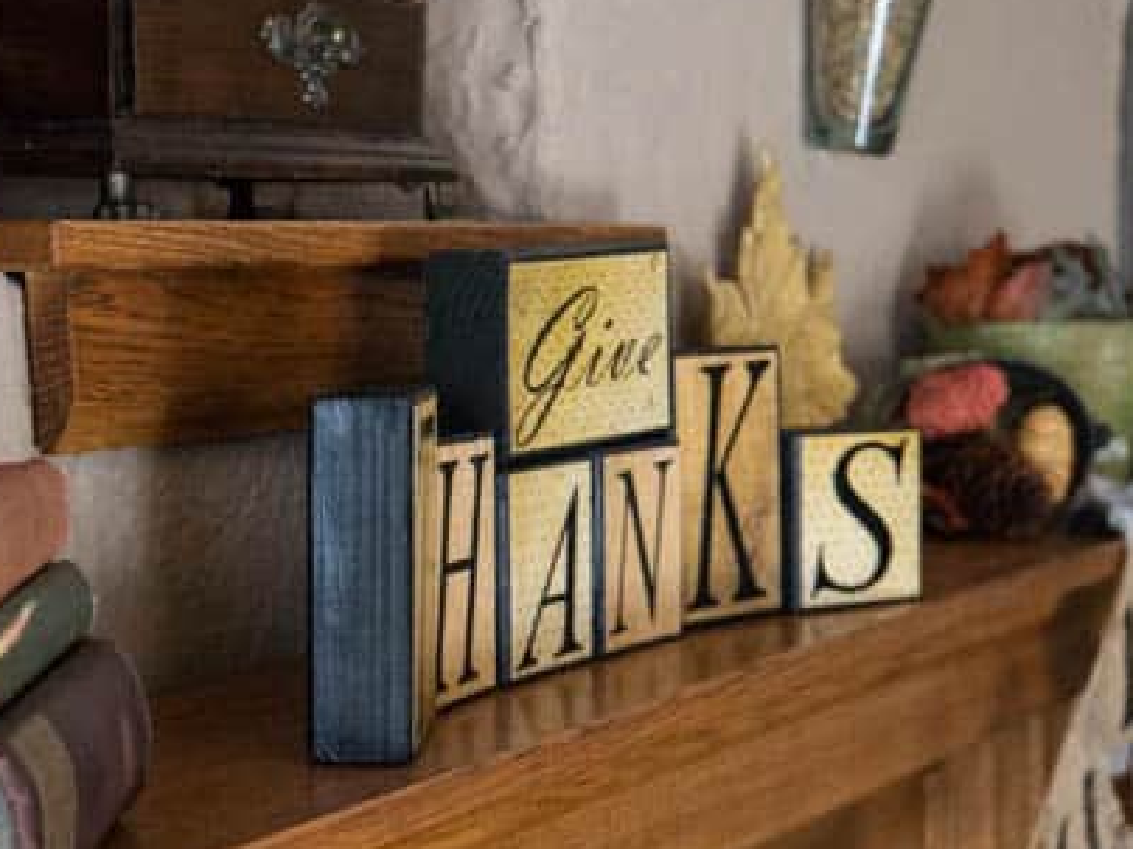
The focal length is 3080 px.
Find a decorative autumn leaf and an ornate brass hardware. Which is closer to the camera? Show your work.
Decorative autumn leaf: pixel (786, 309), depth ≈ 161.3 cm
Ornate brass hardware: pixel (312, 49), depth ≈ 136.2 cm
Compare the depths: 136.2 < 161.3
Answer: ornate brass hardware
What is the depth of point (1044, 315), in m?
1.801
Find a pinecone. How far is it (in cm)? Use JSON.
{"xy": [982, 488], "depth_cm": 166.0}
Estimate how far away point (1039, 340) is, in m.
1.783
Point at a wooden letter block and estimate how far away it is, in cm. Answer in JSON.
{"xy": [374, 575], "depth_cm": 115.4}
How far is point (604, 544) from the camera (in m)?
1.332
